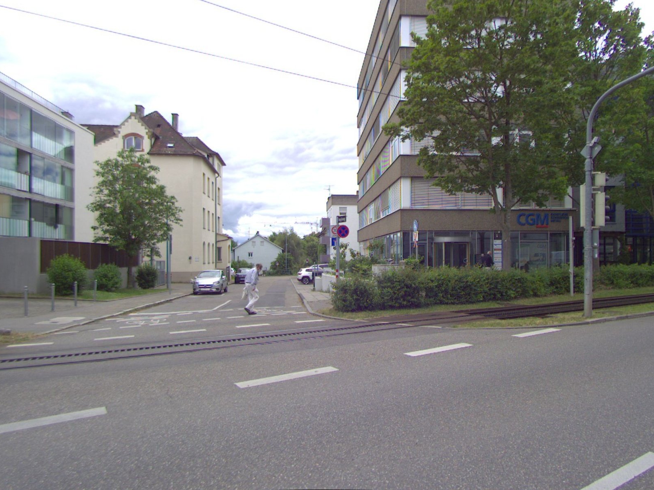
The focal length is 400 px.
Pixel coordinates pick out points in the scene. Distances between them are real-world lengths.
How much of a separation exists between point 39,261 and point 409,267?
16.7 m

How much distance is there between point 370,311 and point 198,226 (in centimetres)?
3210

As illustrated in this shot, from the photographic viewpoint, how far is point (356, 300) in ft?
39.4

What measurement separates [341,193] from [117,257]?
126 ft

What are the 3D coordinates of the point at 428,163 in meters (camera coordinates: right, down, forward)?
(4.34, -3.34, 17.15)

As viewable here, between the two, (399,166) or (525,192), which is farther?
(399,166)

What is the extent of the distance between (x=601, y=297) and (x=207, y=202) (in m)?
38.0

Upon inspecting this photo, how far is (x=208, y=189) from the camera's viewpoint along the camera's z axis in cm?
4456

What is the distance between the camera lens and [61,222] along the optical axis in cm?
2849

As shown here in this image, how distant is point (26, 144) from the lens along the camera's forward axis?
24.8 meters

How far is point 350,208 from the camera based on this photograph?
198 ft

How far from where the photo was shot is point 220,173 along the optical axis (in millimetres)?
52779

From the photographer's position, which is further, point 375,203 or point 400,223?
point 375,203

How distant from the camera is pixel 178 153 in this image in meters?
39.4

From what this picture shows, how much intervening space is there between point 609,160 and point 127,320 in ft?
72.0

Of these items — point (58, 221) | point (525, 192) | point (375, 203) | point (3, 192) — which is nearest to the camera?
point (525, 192)

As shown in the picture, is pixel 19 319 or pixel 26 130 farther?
pixel 26 130

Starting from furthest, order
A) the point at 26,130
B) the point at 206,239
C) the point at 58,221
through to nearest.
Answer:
the point at 206,239 > the point at 58,221 > the point at 26,130

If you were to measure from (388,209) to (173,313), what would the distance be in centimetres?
1996

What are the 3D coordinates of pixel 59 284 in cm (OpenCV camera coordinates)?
(-1173, 167, 1771)

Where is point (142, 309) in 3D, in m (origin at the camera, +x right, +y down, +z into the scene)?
(-6.68, 2.24, 14.59)

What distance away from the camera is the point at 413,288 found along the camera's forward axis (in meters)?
12.5

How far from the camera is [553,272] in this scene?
55.0 feet
